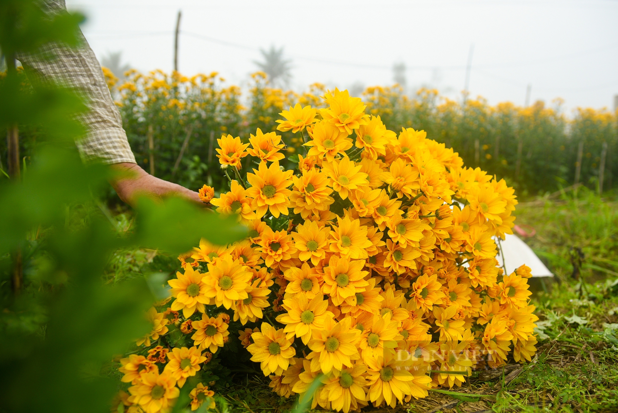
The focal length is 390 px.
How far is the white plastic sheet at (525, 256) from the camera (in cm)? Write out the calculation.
Edge pixels: (505, 234), (543, 276)
True size ~ 35.8 cm
Size in the image = sqrt((543 - 505)**2 + (276 - 234)**2) = 57 px
Depth = focal length * true size / size in the image = 390 * 35.8 / 57 = 244.9 cm
